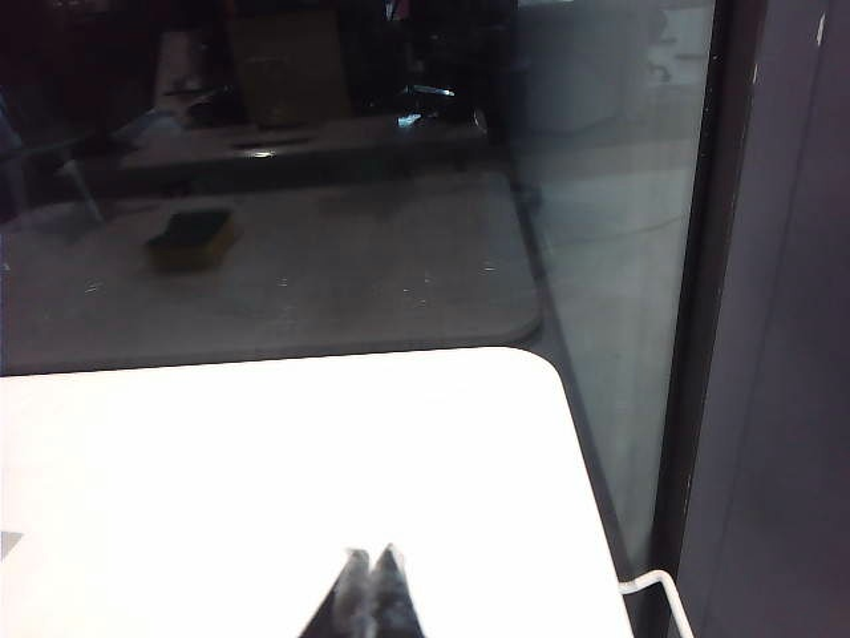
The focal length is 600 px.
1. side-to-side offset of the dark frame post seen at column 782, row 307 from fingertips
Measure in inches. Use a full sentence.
The horizontal offset in the image from the tool tip to the dark frame post seen at column 782, row 307 is 9.5in right.
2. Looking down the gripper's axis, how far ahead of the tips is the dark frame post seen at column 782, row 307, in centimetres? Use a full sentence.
Looking down the gripper's axis, the fingertips are behind the dark frame post seen at column 782, row 307 by 30.0cm.
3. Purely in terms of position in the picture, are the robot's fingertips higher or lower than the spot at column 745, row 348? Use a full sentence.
In the picture, the robot's fingertips appear lower than the spot at column 745, row 348.
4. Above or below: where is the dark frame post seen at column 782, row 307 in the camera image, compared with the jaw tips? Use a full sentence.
The dark frame post seen at column 782, row 307 appears above the jaw tips in the camera image.
